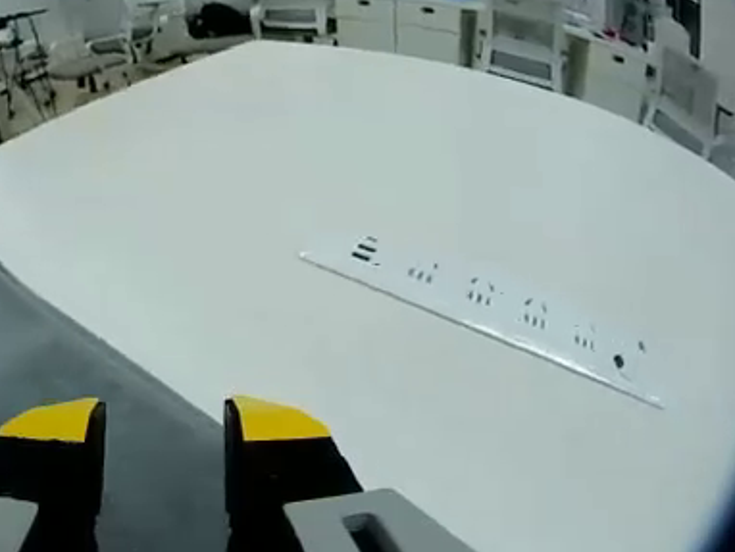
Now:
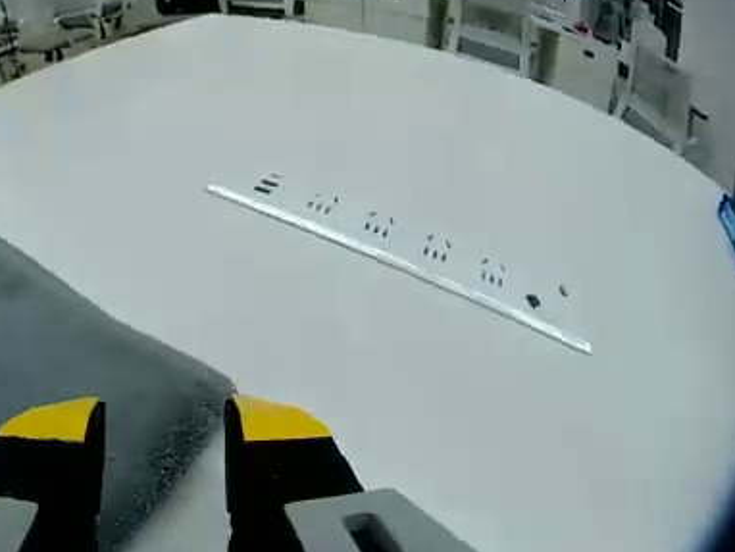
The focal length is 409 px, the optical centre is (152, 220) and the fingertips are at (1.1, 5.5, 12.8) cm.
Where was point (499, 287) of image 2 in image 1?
[584, 348]
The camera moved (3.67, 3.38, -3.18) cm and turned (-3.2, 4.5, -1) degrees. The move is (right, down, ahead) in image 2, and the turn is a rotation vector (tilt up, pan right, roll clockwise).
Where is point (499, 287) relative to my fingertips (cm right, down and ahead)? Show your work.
Same point in image 1: (584, 348)
Lens distortion: too large to triangulate
Depth by eye ≈ 17.6 cm
Right of the camera ≈ 20.8 cm
Down from the camera ≈ 4.1 cm
Offset = (right, down, depth) − fingertips = (20.8, 4.1, 17.6) − (1.1, 5.5, 12.8) = (19.7, -1.4, 4.8) cm
Is that point where the fingertips would close? no
